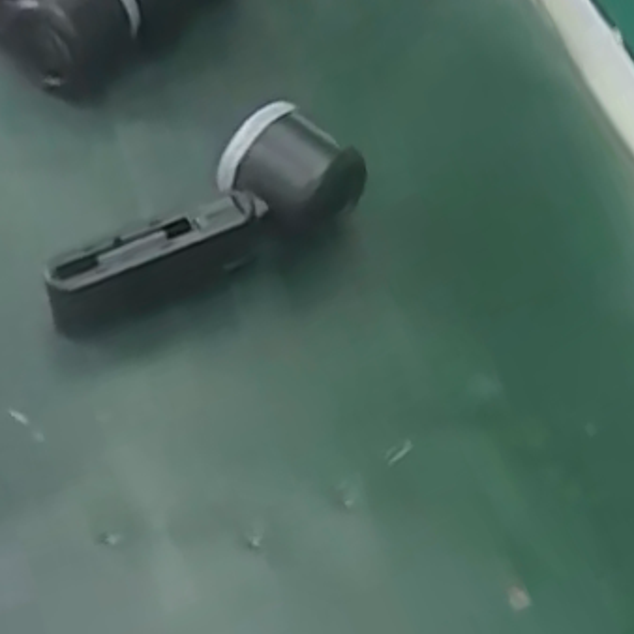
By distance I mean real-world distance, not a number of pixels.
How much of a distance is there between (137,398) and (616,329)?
0.771ft

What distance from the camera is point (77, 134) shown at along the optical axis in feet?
1.992

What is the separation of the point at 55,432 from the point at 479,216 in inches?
10.17

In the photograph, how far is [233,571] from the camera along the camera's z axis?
446 millimetres

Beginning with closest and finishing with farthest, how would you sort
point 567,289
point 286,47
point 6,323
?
point 6,323, point 567,289, point 286,47

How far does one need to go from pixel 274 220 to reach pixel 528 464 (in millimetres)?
163

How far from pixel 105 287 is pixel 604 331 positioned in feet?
0.796

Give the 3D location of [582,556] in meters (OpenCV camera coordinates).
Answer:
(0.111, 0.100, 0.464)

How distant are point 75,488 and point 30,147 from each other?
224 mm

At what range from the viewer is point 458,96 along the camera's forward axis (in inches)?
25.88

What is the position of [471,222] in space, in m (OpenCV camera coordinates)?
(0.083, -0.051, 0.593)

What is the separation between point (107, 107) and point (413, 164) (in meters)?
0.176

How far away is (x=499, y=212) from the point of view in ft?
1.959

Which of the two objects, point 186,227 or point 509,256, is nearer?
point 186,227

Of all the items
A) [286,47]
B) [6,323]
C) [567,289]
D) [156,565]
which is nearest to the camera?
[156,565]

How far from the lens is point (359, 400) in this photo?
503mm

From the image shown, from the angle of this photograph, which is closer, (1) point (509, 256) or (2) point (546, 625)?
(2) point (546, 625)

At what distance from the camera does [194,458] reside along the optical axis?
0.474 meters

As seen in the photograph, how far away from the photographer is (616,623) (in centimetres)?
44.6

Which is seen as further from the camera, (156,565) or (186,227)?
(186,227)

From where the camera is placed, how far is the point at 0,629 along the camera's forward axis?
419 mm

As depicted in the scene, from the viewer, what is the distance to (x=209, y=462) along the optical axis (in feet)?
1.551

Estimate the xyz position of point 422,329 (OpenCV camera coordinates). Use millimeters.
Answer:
(51, 6, 537)
